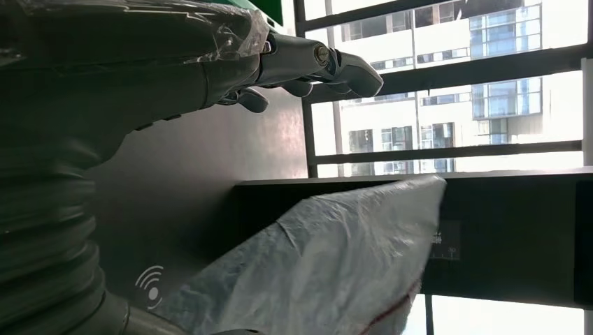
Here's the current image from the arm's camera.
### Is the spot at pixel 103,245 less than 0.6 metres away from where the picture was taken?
yes

